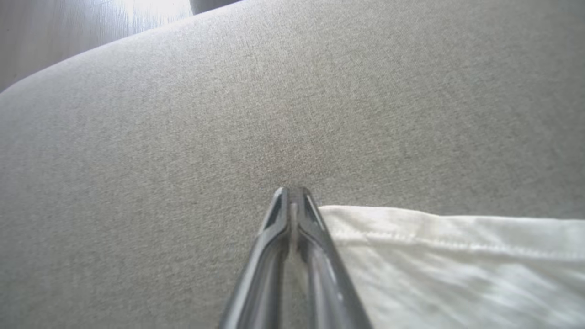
Question: What is the depth value of the point at (x=536, y=47) in inches?
Answer: 5.0 inches.

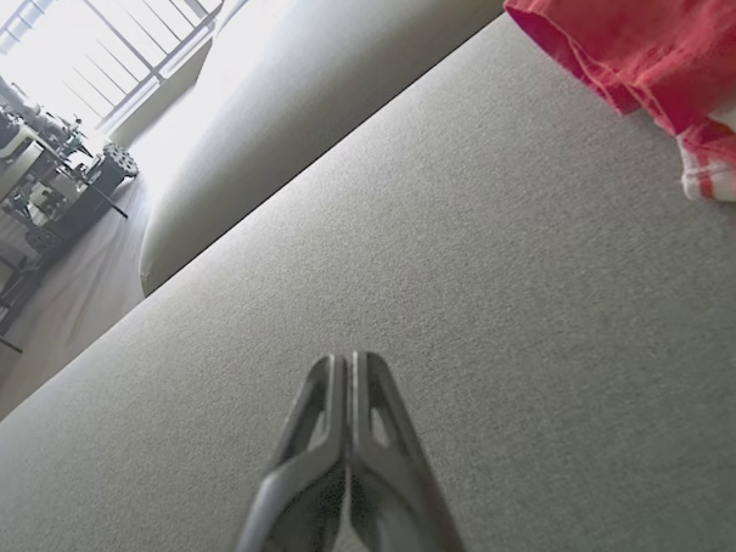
Question: What is the depth value of the point at (x=718, y=523) in inches?
Answer: 5.8 inches.

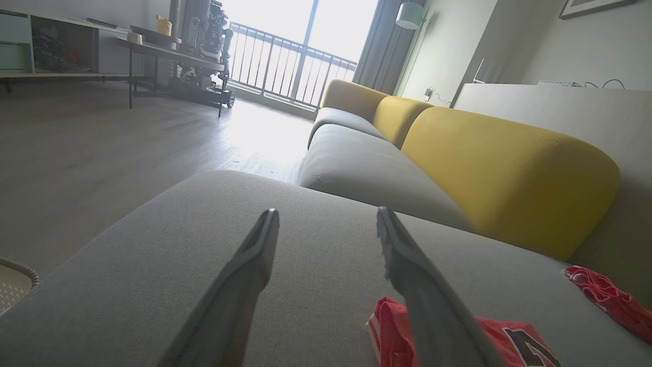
Question: What is the depth value of the point at (x=484, y=32) in inches?
Answer: 63.8 inches.

